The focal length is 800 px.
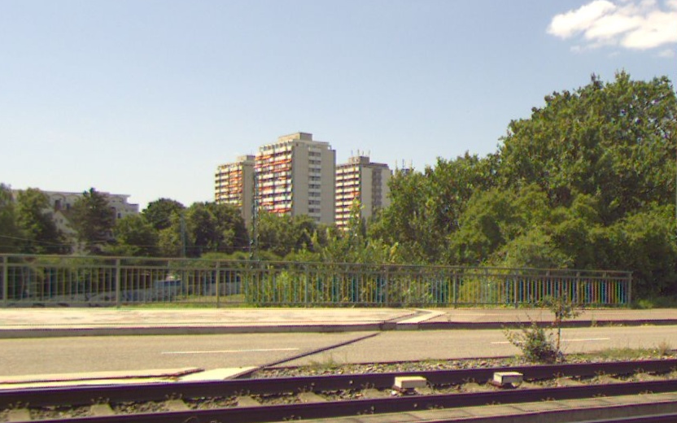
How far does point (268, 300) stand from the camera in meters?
21.0

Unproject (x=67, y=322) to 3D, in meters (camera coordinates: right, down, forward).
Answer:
(-4.90, 1.96, 15.25)

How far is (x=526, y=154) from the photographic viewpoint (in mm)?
30963

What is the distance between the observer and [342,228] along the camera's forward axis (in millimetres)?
23618

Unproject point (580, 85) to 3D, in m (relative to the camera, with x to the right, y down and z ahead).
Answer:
(11.72, -5.83, 37.89)

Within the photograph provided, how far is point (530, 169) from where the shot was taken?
99.3 ft

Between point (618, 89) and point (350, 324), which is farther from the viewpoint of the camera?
point (618, 89)

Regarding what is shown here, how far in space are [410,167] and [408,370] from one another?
26.8 meters

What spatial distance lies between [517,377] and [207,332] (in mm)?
6930

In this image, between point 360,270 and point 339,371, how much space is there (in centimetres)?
1504

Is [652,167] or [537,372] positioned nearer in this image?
[537,372]

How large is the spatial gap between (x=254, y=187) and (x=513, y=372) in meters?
59.9

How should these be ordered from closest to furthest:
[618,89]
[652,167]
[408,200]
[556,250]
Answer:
[556,250] → [652,167] → [408,200] → [618,89]

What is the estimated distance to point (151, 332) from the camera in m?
14.4

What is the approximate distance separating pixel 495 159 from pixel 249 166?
3718 cm

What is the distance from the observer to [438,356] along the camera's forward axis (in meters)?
10.2

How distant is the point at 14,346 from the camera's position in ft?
38.2

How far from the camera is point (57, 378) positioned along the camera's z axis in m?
7.63

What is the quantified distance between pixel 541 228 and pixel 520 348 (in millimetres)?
15989

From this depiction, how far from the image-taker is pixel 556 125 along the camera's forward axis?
100 feet

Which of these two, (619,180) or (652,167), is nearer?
(652,167)

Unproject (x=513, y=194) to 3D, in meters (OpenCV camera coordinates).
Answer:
(6.43, -0.60, 28.83)

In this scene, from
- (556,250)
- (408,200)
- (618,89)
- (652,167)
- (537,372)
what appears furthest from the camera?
(618,89)
